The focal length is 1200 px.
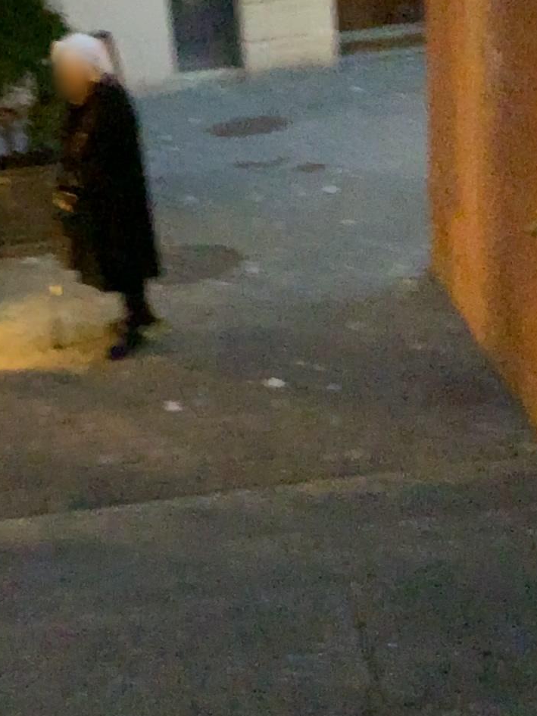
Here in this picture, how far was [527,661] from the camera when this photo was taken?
2.17 meters

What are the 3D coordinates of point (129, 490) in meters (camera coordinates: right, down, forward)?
(-0.50, 0.48, 4.36)

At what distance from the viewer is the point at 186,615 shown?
2391 mm

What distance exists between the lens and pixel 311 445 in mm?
4741

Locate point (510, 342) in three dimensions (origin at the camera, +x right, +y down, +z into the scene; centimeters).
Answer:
(95, -6, 479)

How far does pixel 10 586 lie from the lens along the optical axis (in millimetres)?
2739

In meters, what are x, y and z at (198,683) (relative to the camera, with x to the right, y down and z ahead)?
(-0.13, 0.58, 2.17)

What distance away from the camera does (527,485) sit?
3637mm

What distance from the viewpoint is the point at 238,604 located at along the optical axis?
2.40 m

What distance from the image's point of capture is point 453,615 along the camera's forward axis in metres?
2.31

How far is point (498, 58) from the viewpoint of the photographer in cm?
451

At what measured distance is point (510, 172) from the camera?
4513 mm
